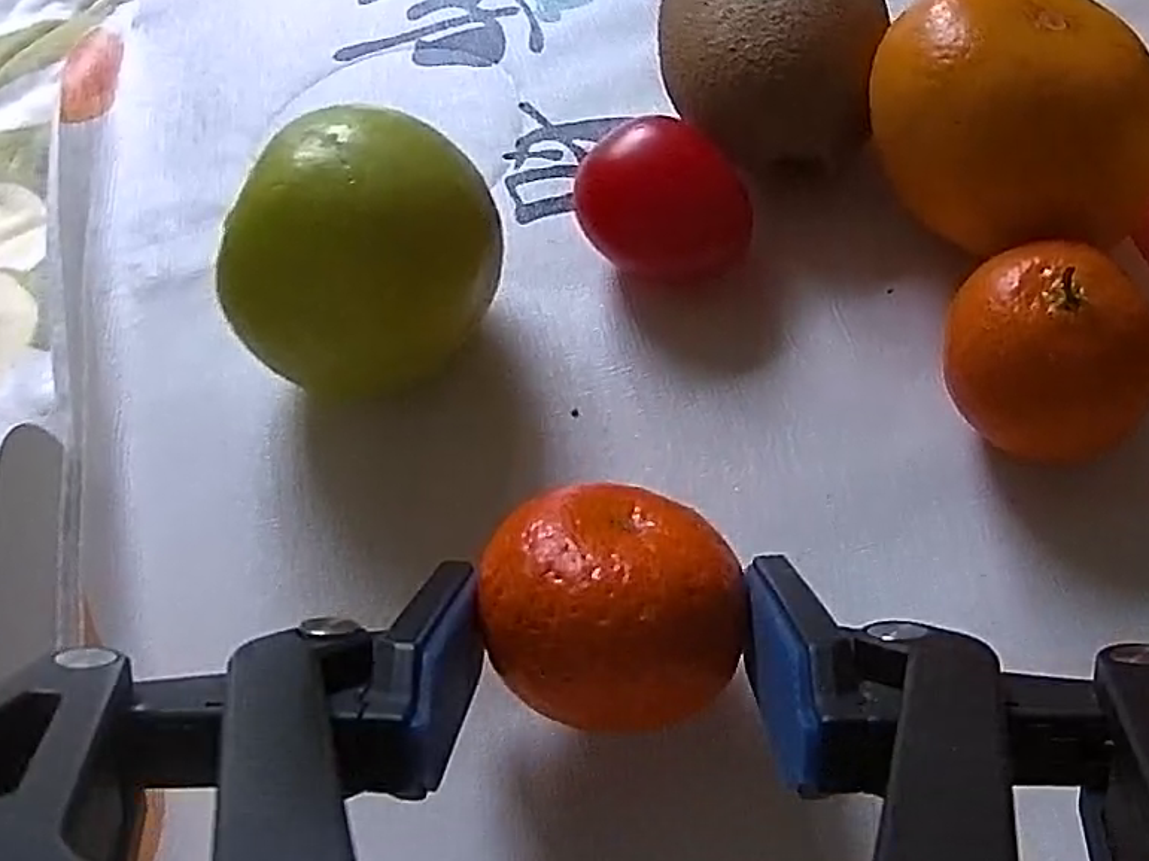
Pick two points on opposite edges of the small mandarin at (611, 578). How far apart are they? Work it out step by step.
True size ≈ 3.3 cm
Opposite edges: (611, 483), (611, 733)
Apparent size = 733 − 483 = 250 px
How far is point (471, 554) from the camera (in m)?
0.189
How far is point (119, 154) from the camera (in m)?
0.272
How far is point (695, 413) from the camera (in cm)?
20.0
